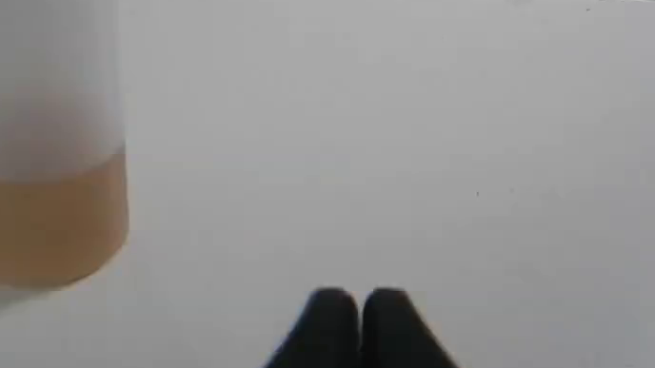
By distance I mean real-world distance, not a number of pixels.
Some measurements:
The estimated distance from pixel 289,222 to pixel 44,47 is 16 cm.
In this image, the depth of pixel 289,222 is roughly 43 cm.
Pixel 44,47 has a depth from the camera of 32 cm.
